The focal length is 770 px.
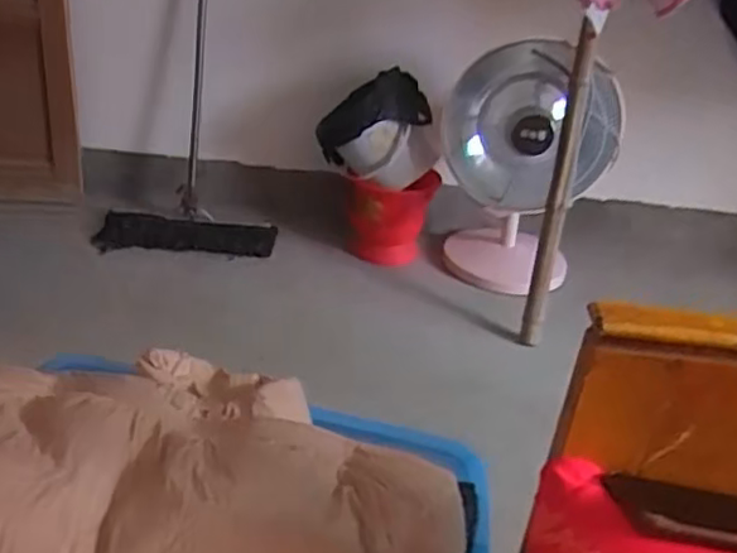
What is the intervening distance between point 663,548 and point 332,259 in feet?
5.393

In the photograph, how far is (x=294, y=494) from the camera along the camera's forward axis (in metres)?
0.709

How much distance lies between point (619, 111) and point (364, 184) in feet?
2.051

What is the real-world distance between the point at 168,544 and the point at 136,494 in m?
0.069

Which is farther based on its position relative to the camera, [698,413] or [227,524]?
[227,524]

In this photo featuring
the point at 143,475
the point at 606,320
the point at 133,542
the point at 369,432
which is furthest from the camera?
the point at 369,432

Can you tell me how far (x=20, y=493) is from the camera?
65.9 cm

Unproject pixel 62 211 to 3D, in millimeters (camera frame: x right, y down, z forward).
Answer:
(-853, -182, 2066)

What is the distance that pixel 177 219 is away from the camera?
7.107 feet

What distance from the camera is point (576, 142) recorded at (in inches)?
65.20

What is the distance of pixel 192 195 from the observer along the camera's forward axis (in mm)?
2188

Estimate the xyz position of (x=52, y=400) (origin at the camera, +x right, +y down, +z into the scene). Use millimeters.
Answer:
(-336, 132, 784)

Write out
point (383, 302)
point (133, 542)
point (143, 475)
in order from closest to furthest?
1. point (133, 542)
2. point (143, 475)
3. point (383, 302)

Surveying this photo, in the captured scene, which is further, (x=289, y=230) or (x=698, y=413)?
(x=289, y=230)

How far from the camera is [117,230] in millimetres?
2104

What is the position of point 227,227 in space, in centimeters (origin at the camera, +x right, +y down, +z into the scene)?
(-39.4, -13.6, 211.3)

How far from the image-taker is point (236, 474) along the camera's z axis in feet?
2.293

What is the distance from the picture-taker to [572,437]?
595 mm

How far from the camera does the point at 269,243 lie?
210.6 centimetres

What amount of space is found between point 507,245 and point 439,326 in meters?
0.382

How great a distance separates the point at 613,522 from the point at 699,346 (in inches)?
5.25

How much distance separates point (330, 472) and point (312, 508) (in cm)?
6.1

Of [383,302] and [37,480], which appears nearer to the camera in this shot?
[37,480]
